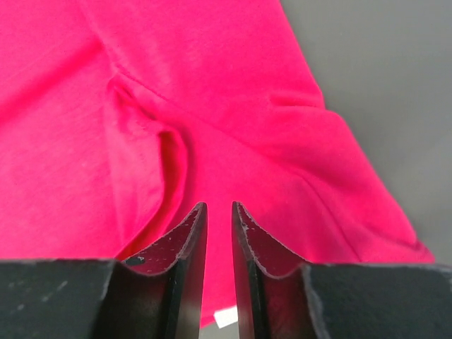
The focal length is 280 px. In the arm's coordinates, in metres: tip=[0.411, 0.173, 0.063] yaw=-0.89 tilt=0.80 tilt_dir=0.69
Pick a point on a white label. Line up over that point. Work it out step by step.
White label: at (226, 317)
Going straight down, the gripper lands at: (220, 197)
Error right in the picture ≈ 0.005 m
Error up in the picture ≈ -0.085 m
Picture right, in the arm's axes = (cos(yaw), sin(yaw)) = (cos(-0.89), sin(-0.89)) = (0.629, -0.777)
Picture up, in the arm's axes = (-sin(yaw), cos(yaw)) = (0.777, 0.629)
Move = error right × picture right + error up × picture up = 0.005 × (0.629, -0.777) + (-0.085) × (0.777, 0.629) = (-0.063, -0.057) m
Target = tip + move = (0.411, 0.173) + (-0.063, -0.057) = (0.348, 0.116) m
Distance to move = √((-0.063)² + (-0.057)²) = 0.085 m
Lined up already (within 0.02 m)? 0.085 ≥ 0.02, so no
